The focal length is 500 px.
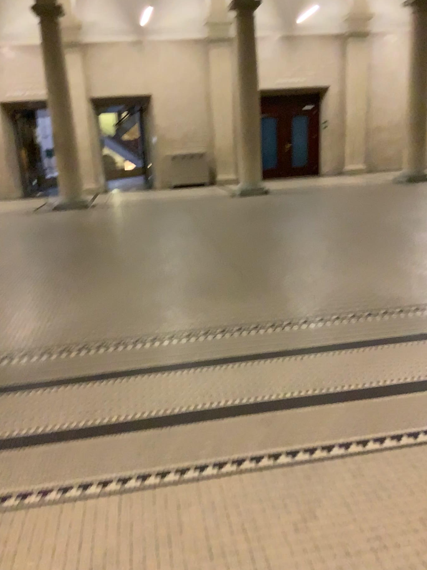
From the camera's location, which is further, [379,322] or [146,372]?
[379,322]

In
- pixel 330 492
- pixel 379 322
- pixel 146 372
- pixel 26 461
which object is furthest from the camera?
pixel 379 322

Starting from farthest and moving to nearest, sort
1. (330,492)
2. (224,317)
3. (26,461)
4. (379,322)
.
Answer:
(224,317) > (379,322) > (26,461) > (330,492)

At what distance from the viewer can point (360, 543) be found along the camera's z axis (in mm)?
1702

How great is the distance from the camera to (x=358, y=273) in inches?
188

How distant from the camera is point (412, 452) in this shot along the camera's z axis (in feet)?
6.96

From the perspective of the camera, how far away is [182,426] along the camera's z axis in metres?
2.45

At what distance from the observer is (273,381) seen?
9.35ft

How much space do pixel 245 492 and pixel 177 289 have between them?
2855mm

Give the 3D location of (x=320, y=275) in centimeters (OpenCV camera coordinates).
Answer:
(103, -9, 482)

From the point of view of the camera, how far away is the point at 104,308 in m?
4.17

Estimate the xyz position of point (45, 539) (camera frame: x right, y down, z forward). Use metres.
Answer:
(-0.59, 0.90, 1.79)

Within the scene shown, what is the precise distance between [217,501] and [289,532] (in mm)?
286

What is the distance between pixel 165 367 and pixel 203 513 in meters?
1.35

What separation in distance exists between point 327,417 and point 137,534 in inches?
41.0

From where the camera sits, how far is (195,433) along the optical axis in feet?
7.80

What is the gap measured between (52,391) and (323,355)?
1637 millimetres

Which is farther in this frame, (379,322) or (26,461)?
(379,322)

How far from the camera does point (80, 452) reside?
7.37 feet

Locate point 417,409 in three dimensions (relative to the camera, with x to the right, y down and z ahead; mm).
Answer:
(951, 583, 2343)

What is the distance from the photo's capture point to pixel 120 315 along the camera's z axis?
403cm

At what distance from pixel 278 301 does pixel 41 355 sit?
1989mm

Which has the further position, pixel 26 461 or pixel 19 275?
pixel 19 275
